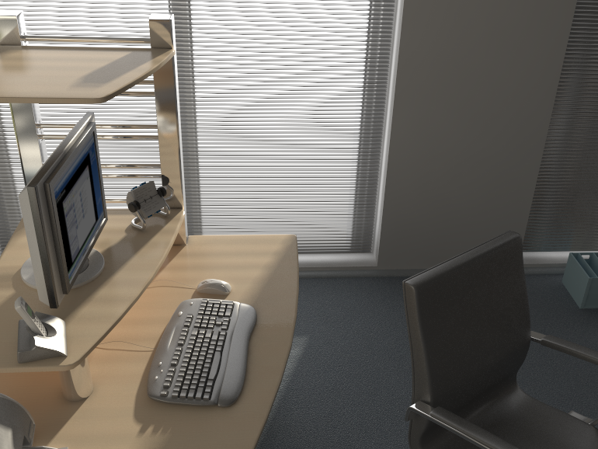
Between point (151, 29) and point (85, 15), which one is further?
point (85, 15)

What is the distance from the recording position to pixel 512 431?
212cm

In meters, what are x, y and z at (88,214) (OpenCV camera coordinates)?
(-0.64, -0.03, 2.12)

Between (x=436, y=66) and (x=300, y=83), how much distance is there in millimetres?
645

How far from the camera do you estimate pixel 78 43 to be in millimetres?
3122

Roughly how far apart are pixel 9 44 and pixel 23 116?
0.24 m

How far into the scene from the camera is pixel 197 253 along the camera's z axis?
2555mm

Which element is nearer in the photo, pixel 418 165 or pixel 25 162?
pixel 25 162

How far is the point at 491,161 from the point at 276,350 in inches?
73.6

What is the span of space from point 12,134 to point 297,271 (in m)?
1.70

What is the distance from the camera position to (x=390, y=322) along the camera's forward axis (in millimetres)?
3404

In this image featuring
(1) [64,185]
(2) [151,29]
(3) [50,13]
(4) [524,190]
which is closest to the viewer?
(1) [64,185]

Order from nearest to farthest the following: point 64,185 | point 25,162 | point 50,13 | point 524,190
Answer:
point 64,185
point 25,162
point 50,13
point 524,190

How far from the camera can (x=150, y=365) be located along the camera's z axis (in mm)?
2025

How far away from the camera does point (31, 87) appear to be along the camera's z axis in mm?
1869

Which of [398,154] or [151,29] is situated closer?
[151,29]

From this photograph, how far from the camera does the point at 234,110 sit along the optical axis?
11.0 ft

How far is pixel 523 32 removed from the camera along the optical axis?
315cm

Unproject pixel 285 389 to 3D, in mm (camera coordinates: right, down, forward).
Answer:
(-58, 715, 2985)

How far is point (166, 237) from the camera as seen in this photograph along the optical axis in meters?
2.35

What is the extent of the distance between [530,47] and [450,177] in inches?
28.9

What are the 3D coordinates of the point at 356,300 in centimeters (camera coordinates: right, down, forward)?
(30, 39, 356)

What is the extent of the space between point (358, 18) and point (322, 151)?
0.68m
